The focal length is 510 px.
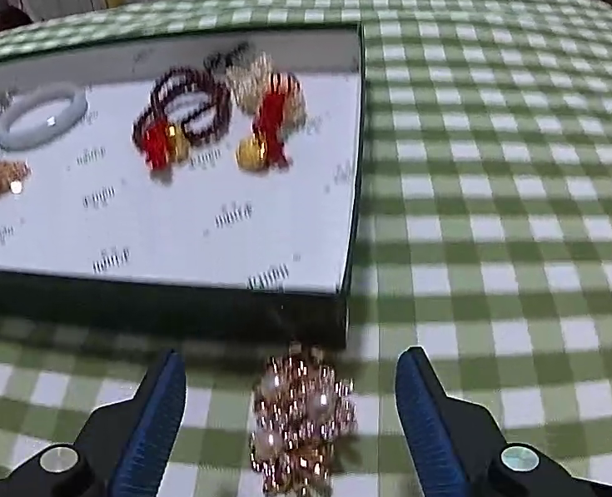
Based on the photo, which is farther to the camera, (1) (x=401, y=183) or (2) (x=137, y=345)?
(1) (x=401, y=183)

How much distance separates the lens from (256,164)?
252 mm

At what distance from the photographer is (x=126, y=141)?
0.283 metres

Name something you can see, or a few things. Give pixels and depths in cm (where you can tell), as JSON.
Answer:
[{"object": "bangle", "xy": [42, 116]}, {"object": "tabletop", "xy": [584, 212], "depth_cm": 22.1}, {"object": "tray", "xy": [92, 283], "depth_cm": 16.7}]

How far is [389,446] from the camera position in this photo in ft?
0.511

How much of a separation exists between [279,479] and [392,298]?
83 mm

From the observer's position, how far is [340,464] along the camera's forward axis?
0.153 m

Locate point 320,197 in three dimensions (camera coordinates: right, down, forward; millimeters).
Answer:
(7, -23, 237)

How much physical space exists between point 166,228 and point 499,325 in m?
0.150

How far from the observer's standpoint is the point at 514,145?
26.0cm

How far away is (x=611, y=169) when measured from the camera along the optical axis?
242 millimetres

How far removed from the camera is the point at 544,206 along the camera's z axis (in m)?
0.226

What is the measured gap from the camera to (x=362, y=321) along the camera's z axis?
19.0cm

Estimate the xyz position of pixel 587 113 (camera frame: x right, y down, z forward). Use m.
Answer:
(0.177, -0.083, 0.280)

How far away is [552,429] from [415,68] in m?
0.248

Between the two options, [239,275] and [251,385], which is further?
[239,275]

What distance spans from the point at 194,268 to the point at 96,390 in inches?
2.60

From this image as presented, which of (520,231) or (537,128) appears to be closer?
(520,231)
